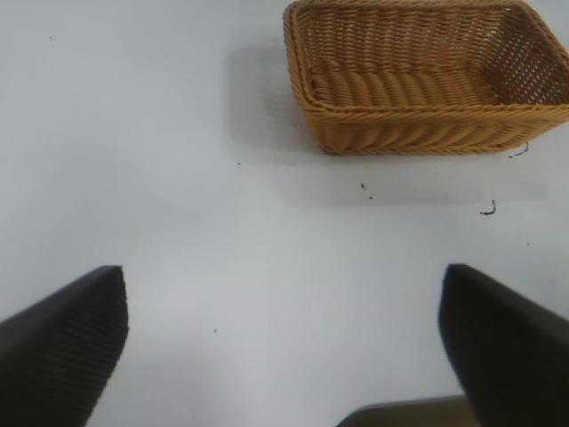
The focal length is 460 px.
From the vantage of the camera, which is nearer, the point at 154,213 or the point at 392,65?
the point at 154,213

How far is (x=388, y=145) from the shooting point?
0.42 meters

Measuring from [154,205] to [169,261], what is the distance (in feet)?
0.18

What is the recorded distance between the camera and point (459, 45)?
19.53 inches

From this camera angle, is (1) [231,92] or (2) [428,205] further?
(1) [231,92]

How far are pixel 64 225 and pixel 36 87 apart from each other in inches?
6.97

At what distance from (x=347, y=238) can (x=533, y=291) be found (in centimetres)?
15.0

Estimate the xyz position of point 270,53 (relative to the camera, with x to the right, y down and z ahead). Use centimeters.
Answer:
(-2.2, -16.8, 52.4)

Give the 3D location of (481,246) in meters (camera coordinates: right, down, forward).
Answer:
(0.159, 0.038, 0.385)

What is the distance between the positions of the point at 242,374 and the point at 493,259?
22.1 cm

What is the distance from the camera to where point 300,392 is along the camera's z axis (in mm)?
307

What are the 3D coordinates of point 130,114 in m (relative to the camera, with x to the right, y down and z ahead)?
(-0.156, -0.085, 0.450)

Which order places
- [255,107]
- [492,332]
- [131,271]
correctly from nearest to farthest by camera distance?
[492,332] < [131,271] < [255,107]

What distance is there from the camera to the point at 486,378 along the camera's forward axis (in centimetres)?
10.1

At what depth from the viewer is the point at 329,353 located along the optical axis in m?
0.32

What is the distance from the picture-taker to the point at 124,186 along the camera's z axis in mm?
398

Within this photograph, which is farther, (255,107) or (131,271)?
(255,107)

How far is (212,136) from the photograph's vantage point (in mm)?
441

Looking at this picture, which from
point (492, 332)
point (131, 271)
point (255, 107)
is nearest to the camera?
point (492, 332)

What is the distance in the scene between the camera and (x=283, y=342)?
32.6 centimetres

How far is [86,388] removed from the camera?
0.10 metres

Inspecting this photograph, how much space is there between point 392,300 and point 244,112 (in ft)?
0.77

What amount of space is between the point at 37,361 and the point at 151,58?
1.540 feet
